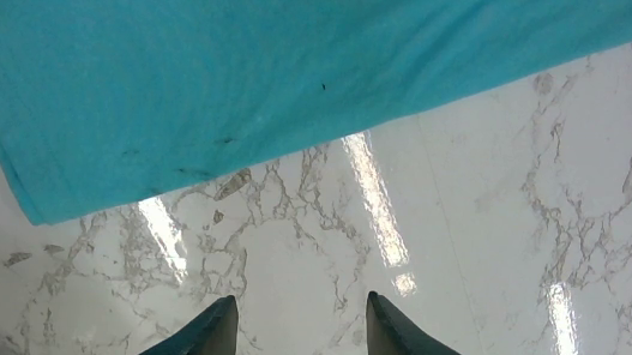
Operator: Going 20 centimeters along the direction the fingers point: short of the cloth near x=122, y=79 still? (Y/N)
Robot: N
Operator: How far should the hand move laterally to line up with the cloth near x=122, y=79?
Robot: For the cloth near x=122, y=79: 9 centimeters to the left.
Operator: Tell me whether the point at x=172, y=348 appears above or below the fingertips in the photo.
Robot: In the photo, the point at x=172, y=348 is below the fingertips.
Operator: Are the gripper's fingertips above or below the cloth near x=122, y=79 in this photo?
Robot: The gripper's fingertips appear below the cloth near x=122, y=79 in the photo.
